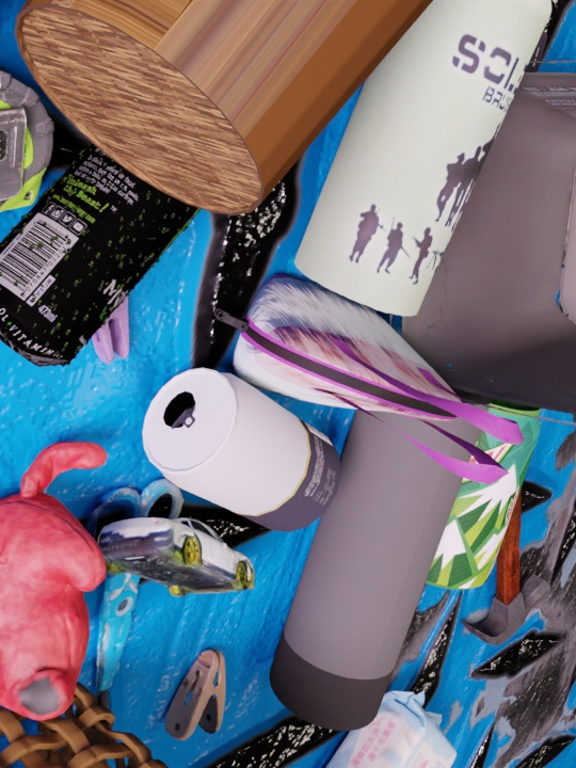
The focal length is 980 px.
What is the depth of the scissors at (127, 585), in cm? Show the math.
Edges: (177, 486), (96, 689)
Real span across the line of sight ≈ 12.3 cm
Span in pixels = √((177 − 96)² + (689 − 486)²) = 219 px
Distance = focal length × real span / span in pixels = 980 × 12.3 / 219 = 55.0 cm
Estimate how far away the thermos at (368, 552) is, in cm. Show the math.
Edges: (416, 420), (314, 723)
Real span across the line of sight ≈ 21.8 cm
Span in pixels = √((416 − 314)² + (723 − 420)²) = 320 px
Distance = focal length × real span / span in pixels = 980 × 21.8 / 320 = 66.8 cm
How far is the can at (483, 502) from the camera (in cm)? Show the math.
Edges: (517, 408), (454, 589)
Real span across the line of sight ≈ 14.3 cm
Span in pixels = √((517 − 454)² + (589 − 408)²) = 192 px
Distance = focal length × real span / span in pixels = 980 × 14.3 / 192 = 73.0 cm
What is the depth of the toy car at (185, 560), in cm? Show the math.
Edges: (105, 561), (251, 562)
Real span across the line of sight ≈ 8.0 cm
Span in pixels = √((251 − 105)² + (562 − 561)²) = 146 px
Distance = focal length × real span / span in pixels = 980 × 8.0 / 146 = 53.7 cm
